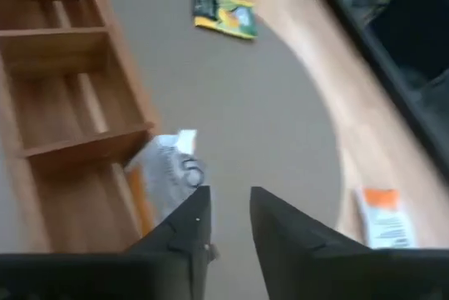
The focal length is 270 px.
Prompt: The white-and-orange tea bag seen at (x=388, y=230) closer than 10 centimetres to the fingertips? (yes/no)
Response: no

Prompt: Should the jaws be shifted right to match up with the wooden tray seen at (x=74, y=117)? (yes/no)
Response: no

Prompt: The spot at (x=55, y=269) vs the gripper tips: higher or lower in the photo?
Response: lower

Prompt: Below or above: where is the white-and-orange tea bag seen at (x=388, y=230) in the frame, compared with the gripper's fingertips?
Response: below

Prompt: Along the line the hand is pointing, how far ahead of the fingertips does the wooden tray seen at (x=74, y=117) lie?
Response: 9.0 centimetres

